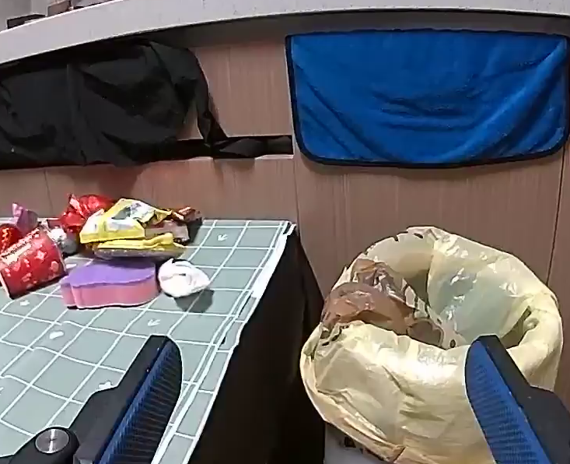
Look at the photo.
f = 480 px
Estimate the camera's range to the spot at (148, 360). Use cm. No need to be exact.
Estimated at 11 cm.
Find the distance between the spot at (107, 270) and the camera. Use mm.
Around 511 mm.
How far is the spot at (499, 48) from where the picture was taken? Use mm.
The camera is 512 mm from the spot at (499, 48).
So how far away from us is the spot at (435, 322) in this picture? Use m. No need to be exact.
Maybe 0.43 m.
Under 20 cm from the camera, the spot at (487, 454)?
no
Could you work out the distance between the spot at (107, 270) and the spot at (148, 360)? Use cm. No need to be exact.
It's about 44 cm.
